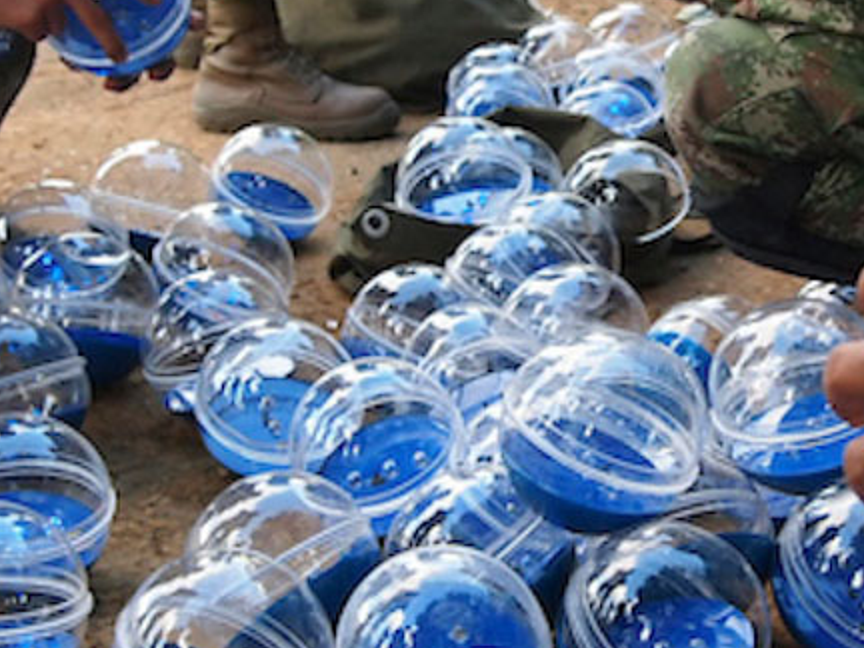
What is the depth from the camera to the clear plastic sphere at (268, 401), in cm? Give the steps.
Edges: (302, 319), (221, 465)
Real size across the view ≈ 31.2 cm
Size in pixels = √((302 − 221)² + (465 − 319)²) = 167 px
Focal length ≈ 1750 px
Distance = focal length × real size / size in pixels = 1750 × 31.2 / 167 = 326.9 cm
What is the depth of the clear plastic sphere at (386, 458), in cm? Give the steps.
Edges: (412, 364), (324, 481)
Real size across the view ≈ 25.3 cm
Size in pixels = √((412 − 324)² + (481 − 364)²) = 146 px
Distance = focal length × real size / size in pixels = 1750 × 25.3 / 146 = 303.3 cm
